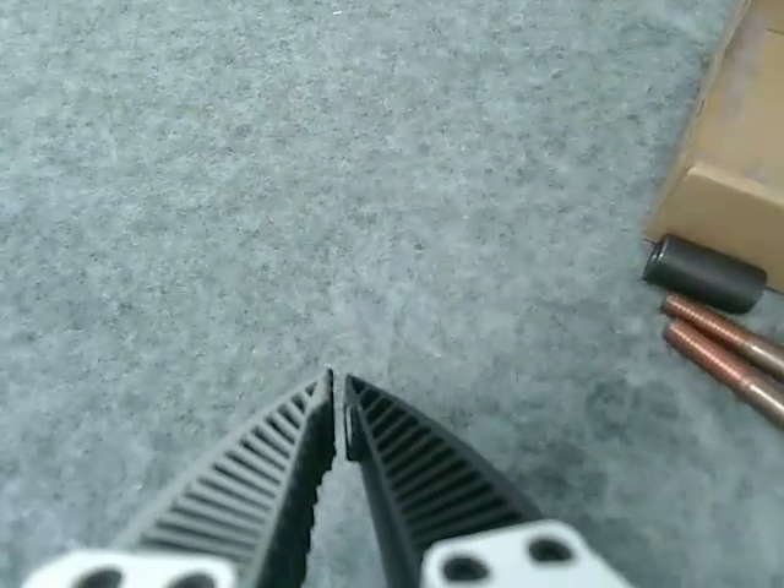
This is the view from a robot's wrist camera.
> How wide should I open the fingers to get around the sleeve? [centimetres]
Looks like 1.7 cm.
